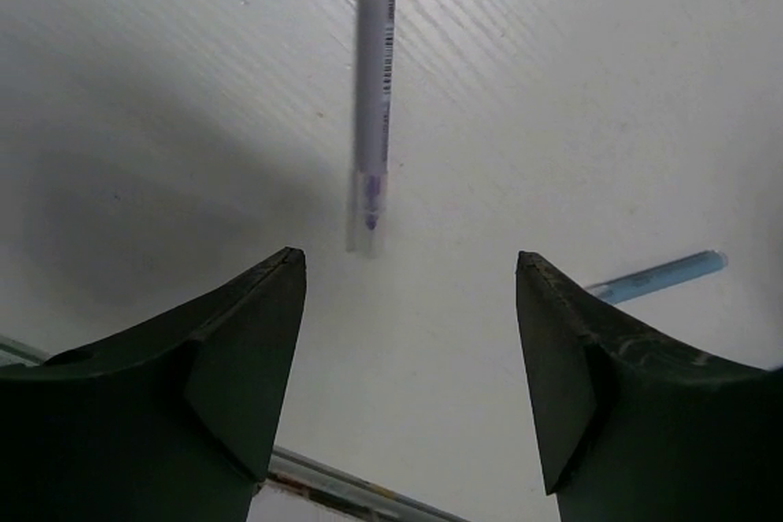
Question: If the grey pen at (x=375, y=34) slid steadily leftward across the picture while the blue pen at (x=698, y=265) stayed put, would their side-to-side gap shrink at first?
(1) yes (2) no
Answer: 2

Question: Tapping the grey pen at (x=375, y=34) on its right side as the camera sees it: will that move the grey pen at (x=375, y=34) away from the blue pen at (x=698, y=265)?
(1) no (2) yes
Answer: 2

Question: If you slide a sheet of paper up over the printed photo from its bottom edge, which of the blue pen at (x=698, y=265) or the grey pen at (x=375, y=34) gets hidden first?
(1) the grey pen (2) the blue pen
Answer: 2

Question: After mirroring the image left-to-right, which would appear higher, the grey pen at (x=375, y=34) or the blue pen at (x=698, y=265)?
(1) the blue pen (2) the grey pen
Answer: 2

